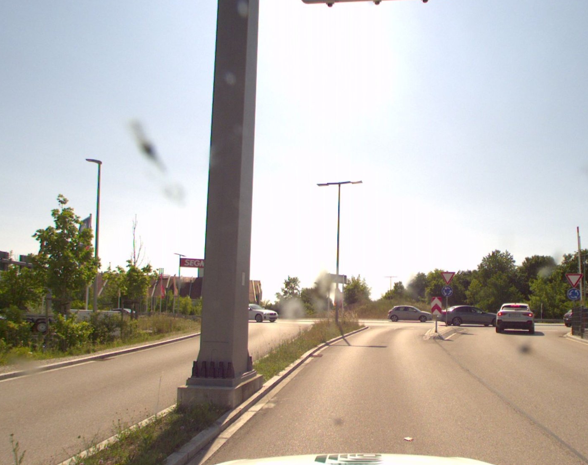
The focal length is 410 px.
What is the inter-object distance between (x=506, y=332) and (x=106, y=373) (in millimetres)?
18482

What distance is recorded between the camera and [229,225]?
6.39 meters

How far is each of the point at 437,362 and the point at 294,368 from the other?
353 cm

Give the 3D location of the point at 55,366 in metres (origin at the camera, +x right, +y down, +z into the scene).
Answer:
(-5.20, 2.96, 9.36)

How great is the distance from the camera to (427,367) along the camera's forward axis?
856 cm

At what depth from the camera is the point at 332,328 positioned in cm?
1832

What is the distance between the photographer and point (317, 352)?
11686 millimetres

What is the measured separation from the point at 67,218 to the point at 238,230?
11959 millimetres

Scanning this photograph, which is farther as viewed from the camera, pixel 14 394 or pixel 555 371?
pixel 555 371

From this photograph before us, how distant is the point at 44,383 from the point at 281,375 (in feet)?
13.8

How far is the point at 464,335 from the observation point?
17.6 metres

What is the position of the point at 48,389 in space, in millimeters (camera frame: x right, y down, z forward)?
(-4097, 2641, 7102)

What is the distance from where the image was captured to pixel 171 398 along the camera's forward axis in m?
6.34

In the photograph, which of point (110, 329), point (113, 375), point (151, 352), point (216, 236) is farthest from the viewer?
point (110, 329)

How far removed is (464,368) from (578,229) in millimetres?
17780

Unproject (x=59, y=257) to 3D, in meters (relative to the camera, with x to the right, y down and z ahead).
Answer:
(-8.08, 0.96, 15.44)

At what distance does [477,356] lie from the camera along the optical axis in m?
10.3

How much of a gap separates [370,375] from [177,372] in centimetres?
407

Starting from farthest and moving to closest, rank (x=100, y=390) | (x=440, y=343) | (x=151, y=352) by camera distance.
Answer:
(x=440, y=343) → (x=151, y=352) → (x=100, y=390)

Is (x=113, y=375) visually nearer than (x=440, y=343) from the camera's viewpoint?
Yes

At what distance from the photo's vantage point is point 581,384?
6.40m

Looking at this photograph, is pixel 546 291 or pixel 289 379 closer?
pixel 289 379

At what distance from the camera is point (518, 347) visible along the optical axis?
12289 millimetres
